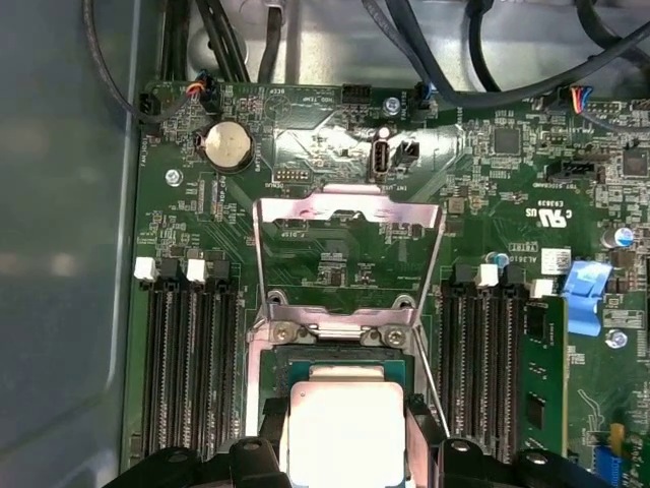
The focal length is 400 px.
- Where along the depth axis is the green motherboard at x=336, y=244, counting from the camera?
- Approximately 17.5 centimetres
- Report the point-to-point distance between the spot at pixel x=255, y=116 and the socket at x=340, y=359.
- Approximately 11.0 centimetres
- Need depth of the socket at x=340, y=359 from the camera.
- Approximately 15.9 centimetres
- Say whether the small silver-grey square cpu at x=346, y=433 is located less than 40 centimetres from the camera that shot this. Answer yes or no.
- Yes
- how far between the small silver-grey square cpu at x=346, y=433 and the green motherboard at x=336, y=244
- Approximately 7.5 centimetres
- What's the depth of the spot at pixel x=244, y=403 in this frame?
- Approximately 16.9 centimetres
